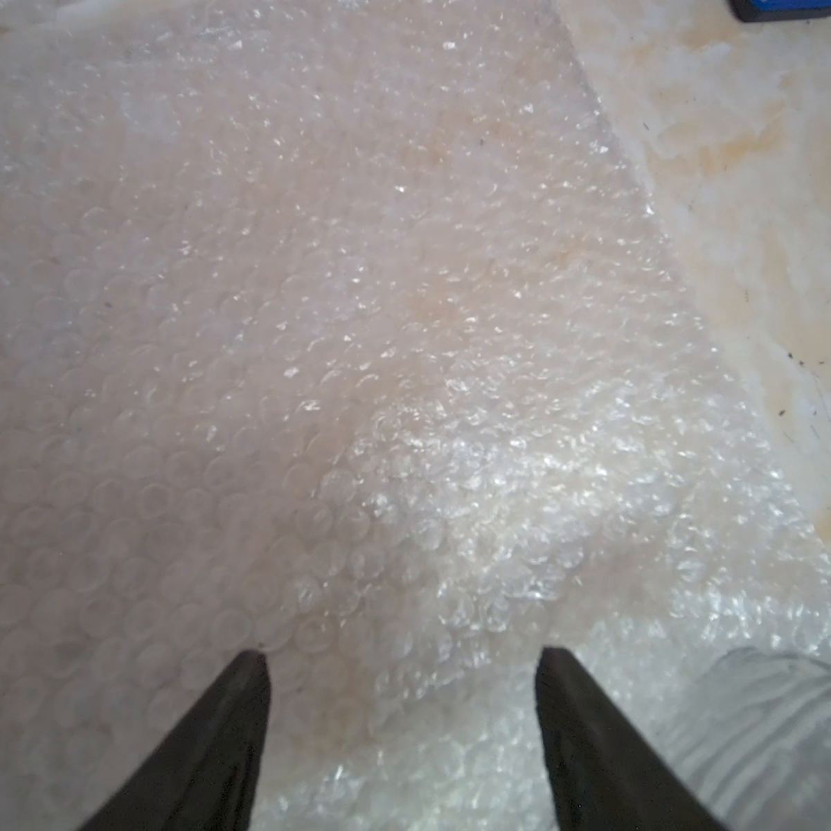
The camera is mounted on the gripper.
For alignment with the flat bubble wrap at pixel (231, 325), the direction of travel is left.
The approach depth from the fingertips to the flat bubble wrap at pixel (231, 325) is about 0.074 m.
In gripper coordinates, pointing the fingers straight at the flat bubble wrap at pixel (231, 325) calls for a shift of 0.050 m left and 0.046 m up.
